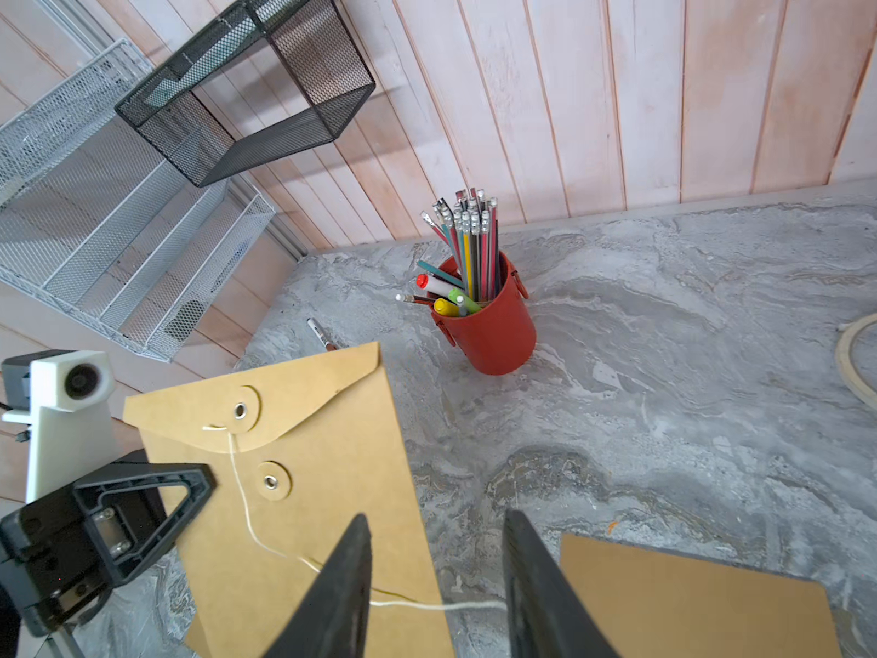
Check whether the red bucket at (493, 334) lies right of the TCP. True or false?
True

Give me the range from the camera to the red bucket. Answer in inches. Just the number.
16

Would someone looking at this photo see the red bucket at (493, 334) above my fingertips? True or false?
True

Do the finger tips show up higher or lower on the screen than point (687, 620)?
Higher

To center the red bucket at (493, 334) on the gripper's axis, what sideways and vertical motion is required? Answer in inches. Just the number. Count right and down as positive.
2, 4

